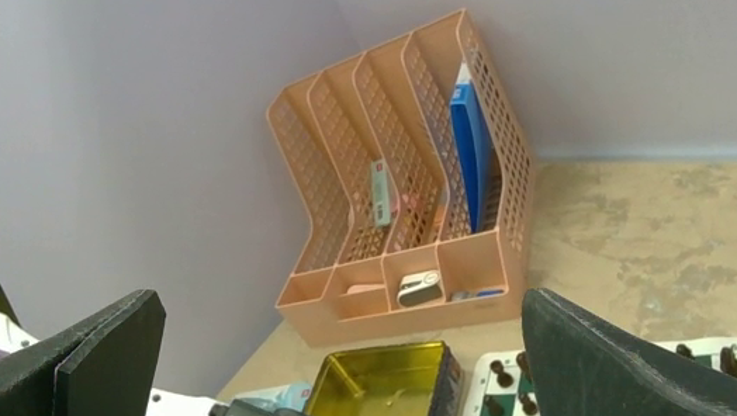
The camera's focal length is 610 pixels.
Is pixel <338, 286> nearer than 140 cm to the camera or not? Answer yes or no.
Yes.
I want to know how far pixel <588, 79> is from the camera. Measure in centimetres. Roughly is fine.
84 cm.
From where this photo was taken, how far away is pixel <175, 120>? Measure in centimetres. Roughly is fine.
88 cm.
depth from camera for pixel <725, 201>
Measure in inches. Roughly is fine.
28 in.
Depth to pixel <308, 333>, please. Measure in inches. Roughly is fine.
34 in.
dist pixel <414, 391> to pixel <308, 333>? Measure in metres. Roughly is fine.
0.21 m.
